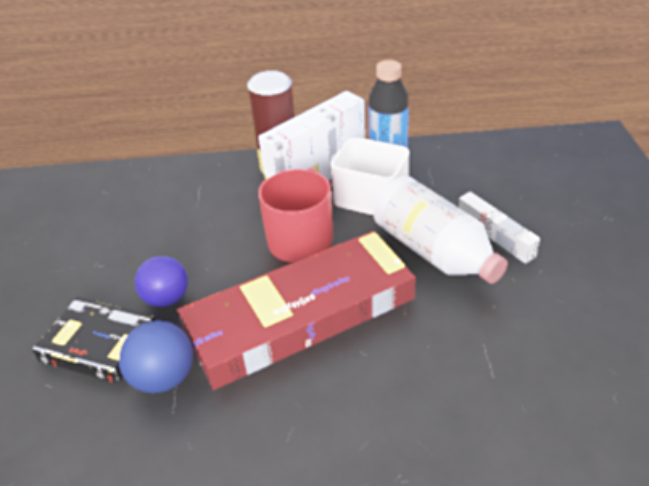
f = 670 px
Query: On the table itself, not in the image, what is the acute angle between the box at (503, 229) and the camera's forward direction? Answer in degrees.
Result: 33 degrees.
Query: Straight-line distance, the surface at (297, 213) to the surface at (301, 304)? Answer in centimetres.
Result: 10.5 centimetres.
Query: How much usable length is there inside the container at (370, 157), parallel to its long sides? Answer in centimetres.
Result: 7.9 centimetres.
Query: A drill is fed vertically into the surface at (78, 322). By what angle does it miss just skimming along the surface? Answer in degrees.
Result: 90 degrees.
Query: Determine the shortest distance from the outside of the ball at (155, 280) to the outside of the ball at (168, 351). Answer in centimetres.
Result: 4.8 centimetres.
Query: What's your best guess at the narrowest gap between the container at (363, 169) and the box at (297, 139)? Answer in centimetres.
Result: 1.4 centimetres.
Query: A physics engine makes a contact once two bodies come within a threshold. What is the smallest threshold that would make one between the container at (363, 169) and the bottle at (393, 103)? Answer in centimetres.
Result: 2.9 centimetres.
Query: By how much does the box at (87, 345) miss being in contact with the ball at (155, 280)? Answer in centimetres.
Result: 1.4 centimetres.
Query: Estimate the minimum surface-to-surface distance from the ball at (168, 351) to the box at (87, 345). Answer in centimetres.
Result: 0.8 centimetres.
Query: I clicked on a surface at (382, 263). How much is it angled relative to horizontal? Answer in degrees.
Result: 0 degrees.
